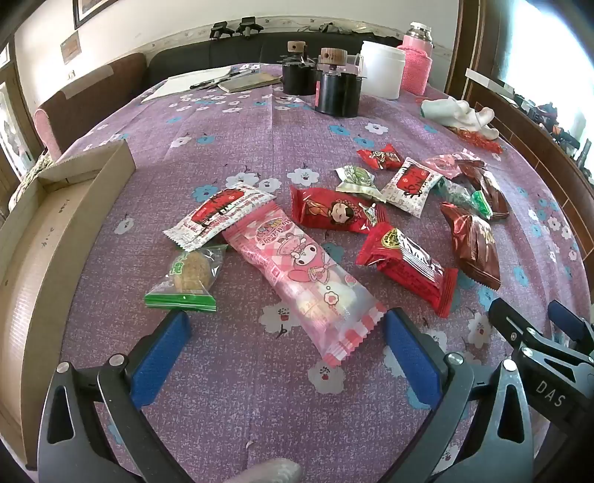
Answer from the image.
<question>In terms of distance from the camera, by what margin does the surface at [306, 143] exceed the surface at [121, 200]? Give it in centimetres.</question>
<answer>4.0cm</answer>
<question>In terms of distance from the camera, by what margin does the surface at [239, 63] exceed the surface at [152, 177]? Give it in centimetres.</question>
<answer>85.3cm</answer>
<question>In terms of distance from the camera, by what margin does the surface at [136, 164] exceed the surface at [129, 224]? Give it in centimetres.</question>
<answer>5.3cm</answer>
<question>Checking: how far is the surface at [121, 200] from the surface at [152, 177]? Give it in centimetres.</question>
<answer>3.8cm</answer>
